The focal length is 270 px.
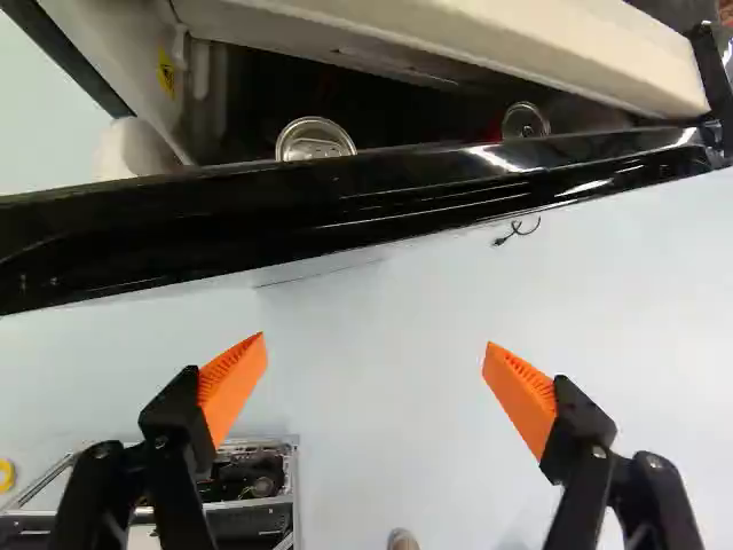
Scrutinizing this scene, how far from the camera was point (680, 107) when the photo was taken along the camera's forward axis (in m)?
0.197

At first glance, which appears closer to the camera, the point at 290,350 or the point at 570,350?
the point at 290,350

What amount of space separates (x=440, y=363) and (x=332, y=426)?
0.449m

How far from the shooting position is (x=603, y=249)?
4.224 ft

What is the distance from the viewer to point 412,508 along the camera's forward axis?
102.1 centimetres

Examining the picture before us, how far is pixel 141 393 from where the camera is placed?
28.87 inches

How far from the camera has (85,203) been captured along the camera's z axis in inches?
4.60

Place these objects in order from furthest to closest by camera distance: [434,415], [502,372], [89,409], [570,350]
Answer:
1. [570,350]
2. [434,415]
3. [89,409]
4. [502,372]

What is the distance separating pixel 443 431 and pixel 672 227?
165.4 cm

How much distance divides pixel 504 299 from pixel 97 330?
1.325 metres

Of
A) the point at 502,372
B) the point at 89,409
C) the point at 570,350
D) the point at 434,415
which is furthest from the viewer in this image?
the point at 570,350

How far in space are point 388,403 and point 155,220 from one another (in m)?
0.987

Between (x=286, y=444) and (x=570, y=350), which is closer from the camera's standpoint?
(x=286, y=444)

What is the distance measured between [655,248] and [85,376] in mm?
2362

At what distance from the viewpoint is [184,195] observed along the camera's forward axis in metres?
0.121

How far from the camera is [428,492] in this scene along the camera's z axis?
3.413 ft

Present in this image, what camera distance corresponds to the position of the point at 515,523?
3.817ft

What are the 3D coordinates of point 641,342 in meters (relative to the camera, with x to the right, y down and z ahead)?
(1.346, 0.269, 1.369)

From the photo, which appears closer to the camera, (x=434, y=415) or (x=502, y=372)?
(x=502, y=372)

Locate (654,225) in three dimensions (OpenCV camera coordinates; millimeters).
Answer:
(1444, -335, 1392)

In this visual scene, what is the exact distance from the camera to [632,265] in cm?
134.6

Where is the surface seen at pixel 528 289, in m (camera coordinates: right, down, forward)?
(0.644, 0.002, 1.166)

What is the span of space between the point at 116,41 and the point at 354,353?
0.880 meters
